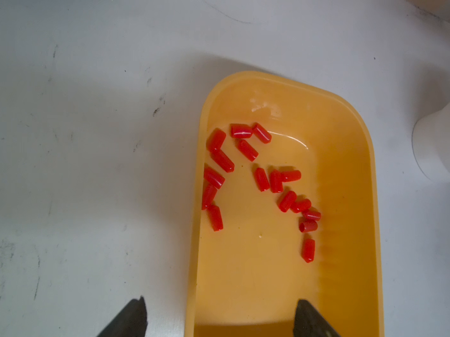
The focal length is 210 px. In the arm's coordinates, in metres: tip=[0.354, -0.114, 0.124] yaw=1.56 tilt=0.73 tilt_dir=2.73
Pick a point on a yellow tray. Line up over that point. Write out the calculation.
Yellow tray: at (251, 276)
Going straight down, the gripper lands at: (181, 271)
Error right in the image: about 0.070 m
Error up in the image: about -0.008 m
Image right, in the arm's axes = (cos(yaw), sin(yaw)) = (cos(1.56), sin(1.56)) = (0.011, 1.000)
Image up, in the arm's axes = (-sin(yaw), cos(yaw)) = (-1.000, 0.011)
Move = error right * image right + error up * image up = 0.070 * (0.011, 1.000) + (-0.008) * (-1.000, 0.011) = (0.009, 0.070) m
New position = tip + move = (0.354, -0.114) + (0.009, 0.070) = (0.363, -0.044) m
Length of the move = sqrt(0.009^2 + 0.070^2) = 0.071 m
Lined up to begin with (within 0.02 m)? 0.071 >= 0.02, so no
